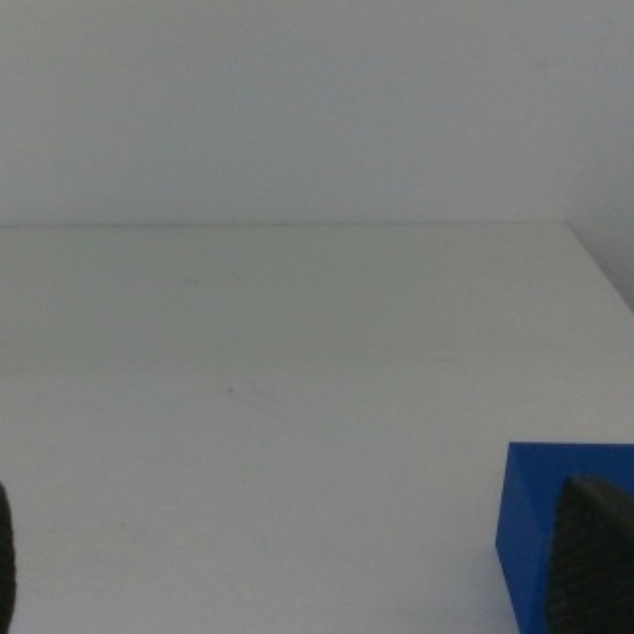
How far should the hand move laterally to line up with the blue cube located at x=531, y=512?
Right: 9.1 cm
How deep is the blue cube located at x=531, y=512 relative to the fingertips, in the gripper's pointing direction?
Around 15.8 cm
